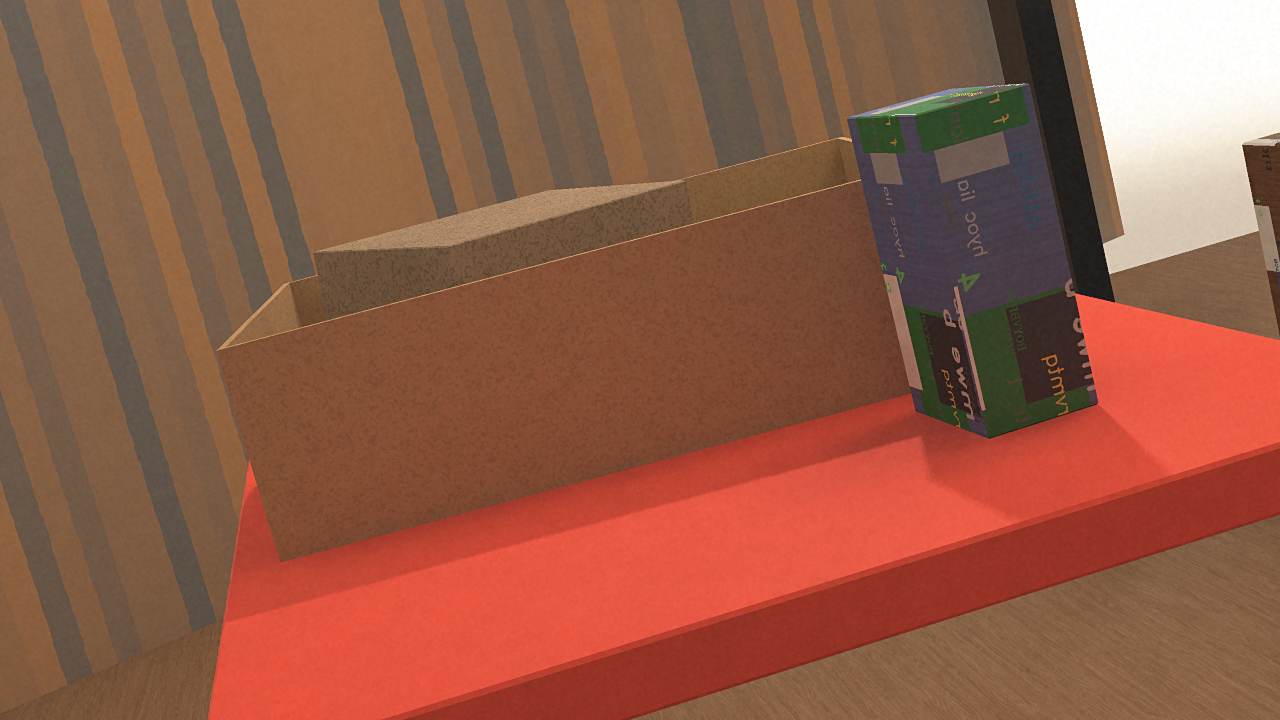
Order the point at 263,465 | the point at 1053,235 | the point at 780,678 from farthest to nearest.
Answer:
the point at 780,678 > the point at 263,465 > the point at 1053,235

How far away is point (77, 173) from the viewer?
13.944 ft

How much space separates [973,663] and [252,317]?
2090 mm

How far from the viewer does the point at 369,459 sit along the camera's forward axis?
0.99 metres

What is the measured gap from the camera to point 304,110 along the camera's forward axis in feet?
15.06

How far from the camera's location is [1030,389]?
871 millimetres

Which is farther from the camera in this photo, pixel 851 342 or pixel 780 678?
pixel 780 678

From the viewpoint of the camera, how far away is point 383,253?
105.9cm

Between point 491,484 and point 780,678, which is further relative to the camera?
point 780,678

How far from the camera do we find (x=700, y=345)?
0.99m

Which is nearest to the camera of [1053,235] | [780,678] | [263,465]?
[1053,235]

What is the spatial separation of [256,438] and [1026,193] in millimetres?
422

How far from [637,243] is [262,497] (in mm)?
243

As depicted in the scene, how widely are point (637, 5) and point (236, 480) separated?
178.2cm

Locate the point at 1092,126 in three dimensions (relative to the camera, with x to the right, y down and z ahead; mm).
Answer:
(1567, -809, 6352)

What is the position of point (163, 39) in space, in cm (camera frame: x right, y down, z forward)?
(-113.7, -76.5, 437.6)

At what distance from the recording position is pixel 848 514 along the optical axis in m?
0.81

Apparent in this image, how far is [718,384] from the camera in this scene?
0.99m

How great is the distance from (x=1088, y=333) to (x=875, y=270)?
0.452 feet

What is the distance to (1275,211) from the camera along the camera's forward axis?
3381mm

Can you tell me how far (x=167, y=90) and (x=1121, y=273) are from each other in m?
3.02

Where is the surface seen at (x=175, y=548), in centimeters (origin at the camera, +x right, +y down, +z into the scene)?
(-111.0, 45.0, 438.2)

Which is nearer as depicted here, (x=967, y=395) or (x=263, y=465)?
(x=967, y=395)
